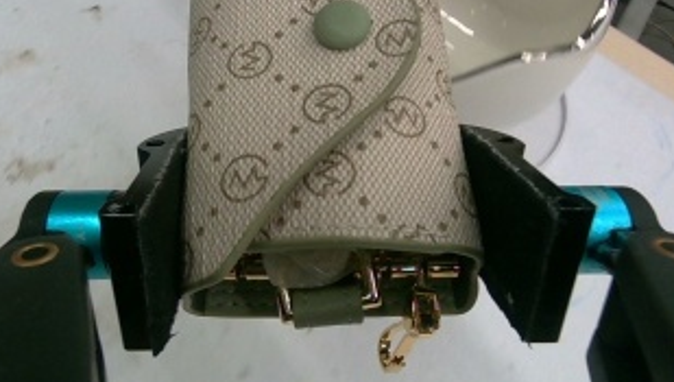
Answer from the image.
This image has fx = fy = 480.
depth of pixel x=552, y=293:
8.3 centimeters
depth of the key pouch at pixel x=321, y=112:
9.2 centimeters
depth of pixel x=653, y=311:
6.6 centimeters
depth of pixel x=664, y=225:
26.5 centimeters
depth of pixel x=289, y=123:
9.1 centimeters
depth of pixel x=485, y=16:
26.7 centimeters
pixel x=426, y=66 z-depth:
10.0 centimeters
